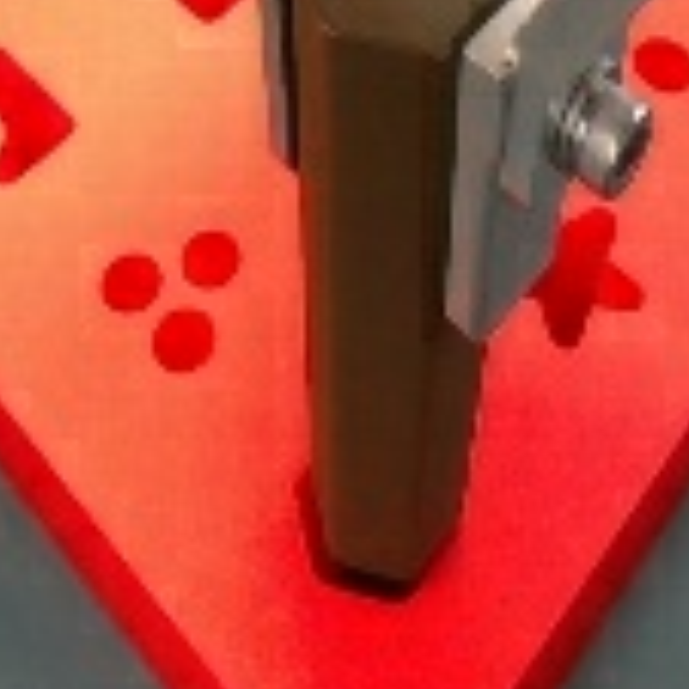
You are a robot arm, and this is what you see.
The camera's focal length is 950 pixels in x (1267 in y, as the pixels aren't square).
**Tell me how far into the scene the spot at column 94, row 429 sits, measured from the camera. [m] Tell me briefly.**
Roughly 0.215 m from the viewpoint.

**From this vantage point, how far off is the spot at column 448, row 320 (m)? Tell me briefly.**
It's roughly 0.154 m from the lens.

**So is the spot at column 283, row 582 further from the camera than 0.1 m, would you say?**
yes

**I need the actual distance from the spot at column 374, row 3 to the spot at column 283, row 582, not the on-screen one. [m] Tell me briefly.**
Roughly 0.101 m in a straight line.

**Estimate depth: the spot at column 661, row 27. [m] Tell me briefly.**
It's 0.282 m away.

